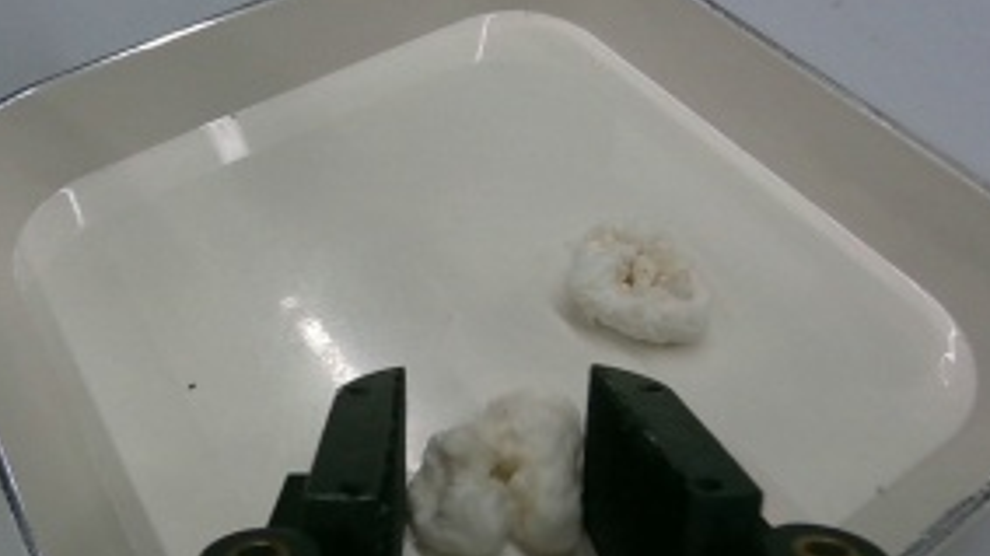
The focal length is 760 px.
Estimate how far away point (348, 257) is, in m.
0.138
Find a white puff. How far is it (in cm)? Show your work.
Pixel: (638, 288)
Edges: (573, 268), (709, 302)
Size in the image = √((709 − 573)² + (302 − 268)²) = 140 px
Real size ≈ 2.3 cm
Distance = focal length × real size ÷ size in the image = 760 × 2.3 ÷ 140 = 12.5 cm
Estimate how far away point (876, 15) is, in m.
0.178
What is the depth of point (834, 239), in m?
0.137
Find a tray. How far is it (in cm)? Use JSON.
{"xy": [271, 211], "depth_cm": 14.5}
